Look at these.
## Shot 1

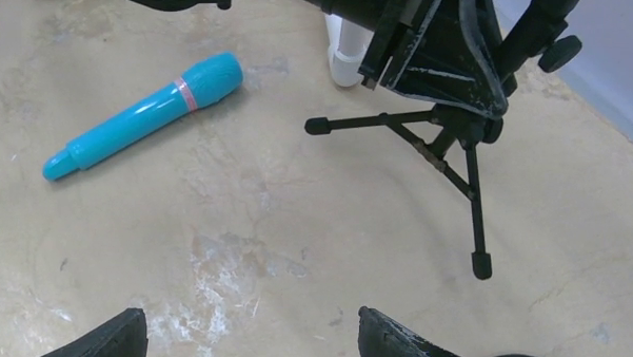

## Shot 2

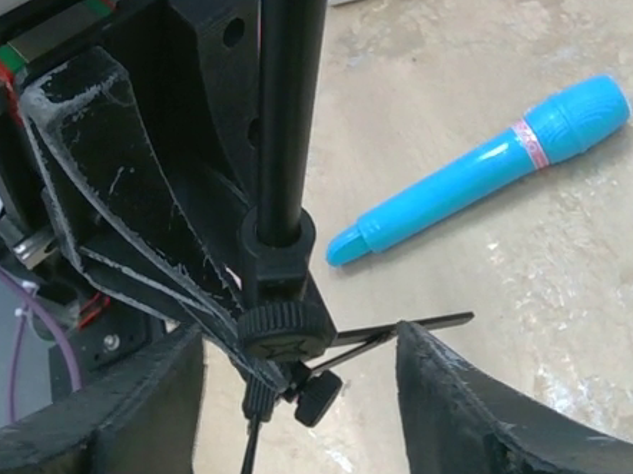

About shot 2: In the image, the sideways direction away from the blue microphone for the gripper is left.
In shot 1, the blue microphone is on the left.
